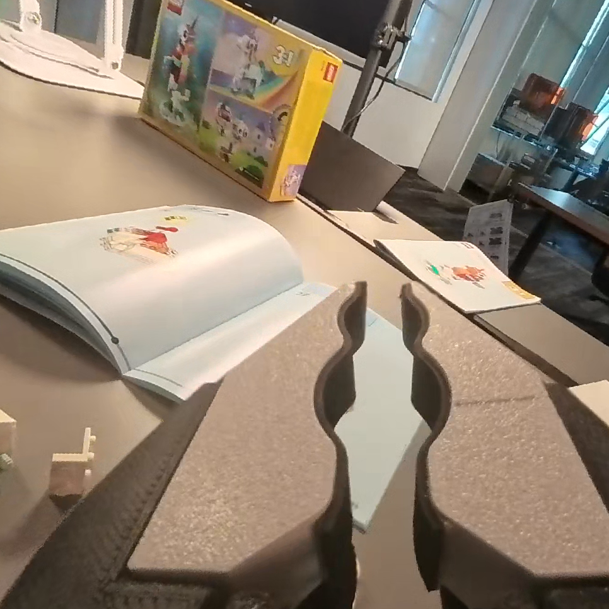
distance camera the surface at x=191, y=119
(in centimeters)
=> approximately 54.9 cm
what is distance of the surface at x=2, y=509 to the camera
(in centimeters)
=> approximately 17.2 cm
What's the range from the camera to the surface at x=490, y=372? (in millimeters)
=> approximately 93 mm
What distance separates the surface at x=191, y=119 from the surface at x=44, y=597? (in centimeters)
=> approximately 53.6 cm
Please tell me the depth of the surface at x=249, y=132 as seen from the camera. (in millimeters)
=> approximately 507 mm
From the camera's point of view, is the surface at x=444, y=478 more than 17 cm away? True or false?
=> false
